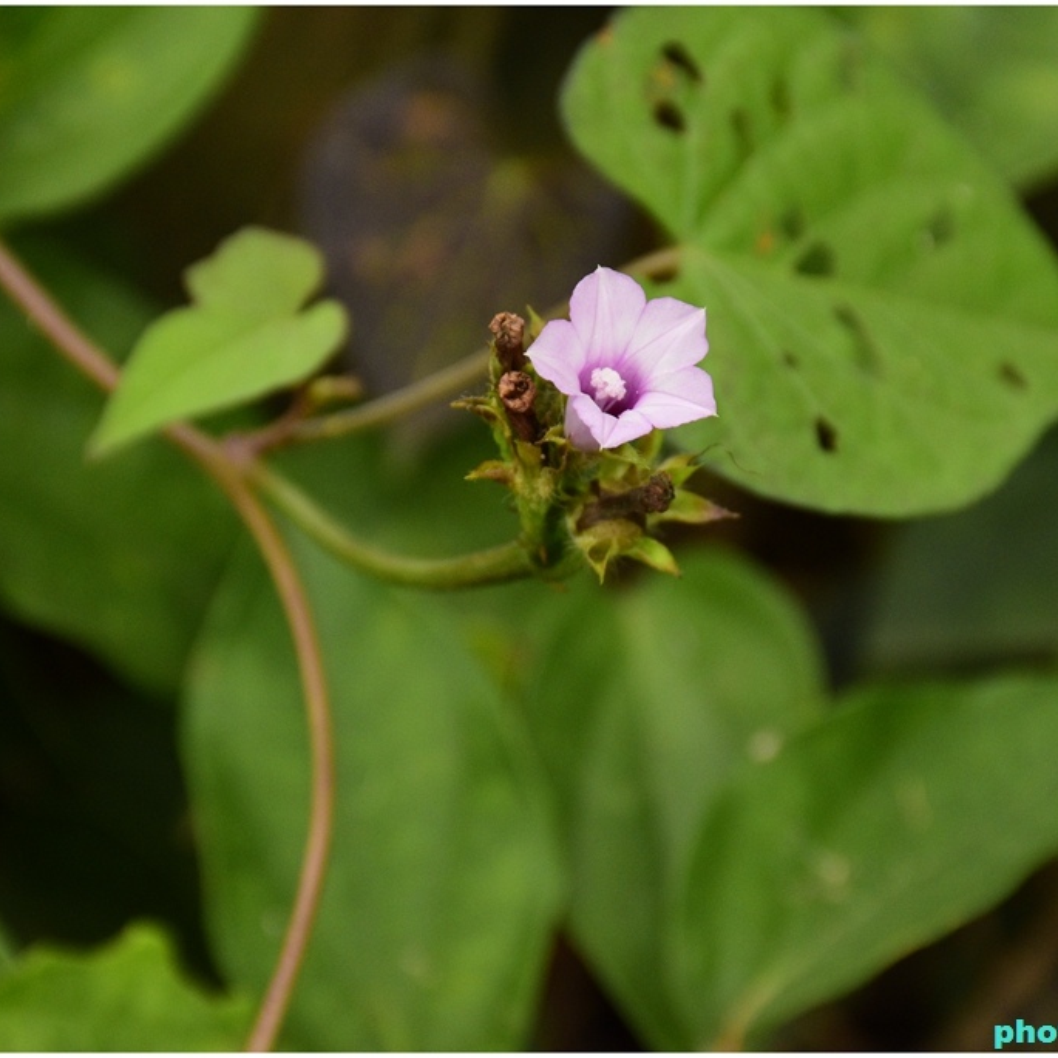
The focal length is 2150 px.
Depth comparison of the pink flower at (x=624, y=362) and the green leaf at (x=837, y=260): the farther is the green leaf.
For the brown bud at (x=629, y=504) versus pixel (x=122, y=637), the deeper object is pixel (x=122, y=637).
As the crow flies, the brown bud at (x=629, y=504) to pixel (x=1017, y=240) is 9.9 centimetres.
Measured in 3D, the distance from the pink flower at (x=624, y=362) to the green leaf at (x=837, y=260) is 7.3 centimetres.
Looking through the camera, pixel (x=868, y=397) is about 26.3 centimetres away.
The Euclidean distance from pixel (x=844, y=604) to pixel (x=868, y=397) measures 13.1 centimetres.
